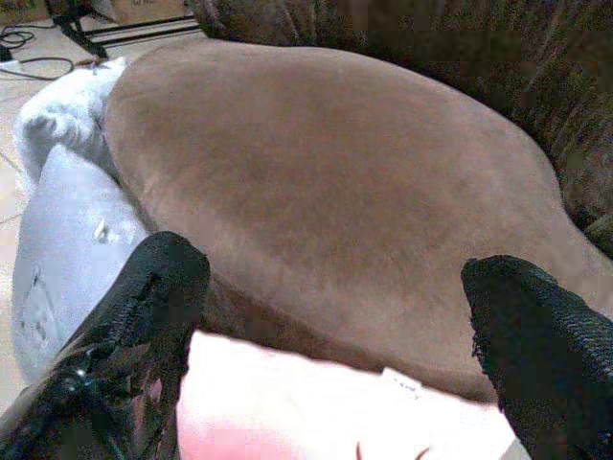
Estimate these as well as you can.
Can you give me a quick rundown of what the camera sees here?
A big brown cushioned piece, like a sofa or chair seat, fills most of the view, with a pink plush or pillow in front of it between two dark gripper fingers. Pale grey-blue soft items, like pillows or plush toys, sit on the left. Behind them there's a light tiled floor with a black cable and part of a cardboard box.
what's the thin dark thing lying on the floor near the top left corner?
It's a black cable.
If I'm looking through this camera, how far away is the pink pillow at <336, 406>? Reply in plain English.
By my estimate, the pink pillow at <336, 406> is 12.0 inches from the camera.
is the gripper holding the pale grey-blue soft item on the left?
No, it isn't gripping that item.
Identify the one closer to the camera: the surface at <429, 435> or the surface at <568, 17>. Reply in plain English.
Looking at the surface at <429, 435> and the surface at <568, 17>, what sits nearer the lens is the surface at <429, 435>.
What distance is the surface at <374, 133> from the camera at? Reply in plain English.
By my estimate, the surface at <374, 133> is 17.3 inches from the camera.
